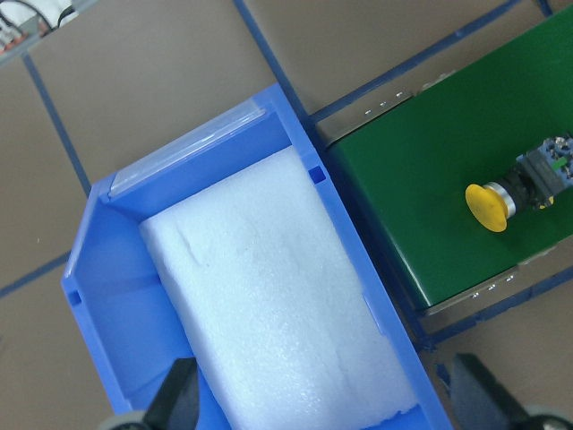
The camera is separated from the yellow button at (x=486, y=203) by 296 mm.
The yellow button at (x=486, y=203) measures 38 mm across.
